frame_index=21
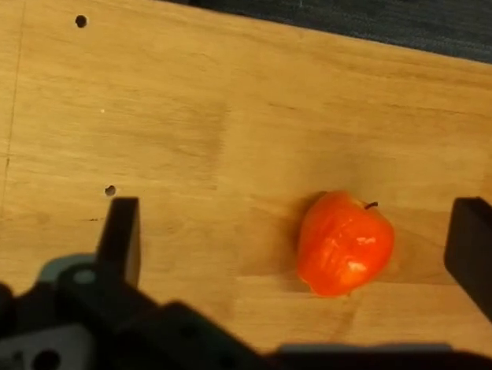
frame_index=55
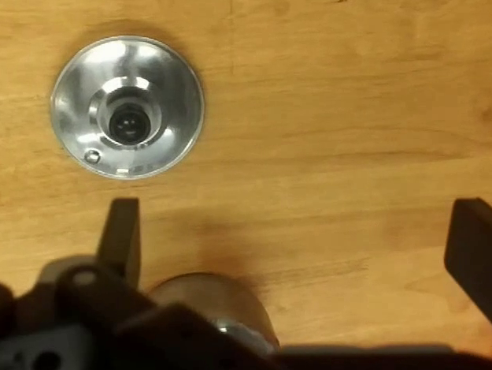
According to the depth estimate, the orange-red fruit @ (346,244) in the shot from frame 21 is 45 cm from the camera.
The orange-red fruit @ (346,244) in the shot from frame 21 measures 8 cm across.
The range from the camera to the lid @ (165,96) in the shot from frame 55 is 35 cm.
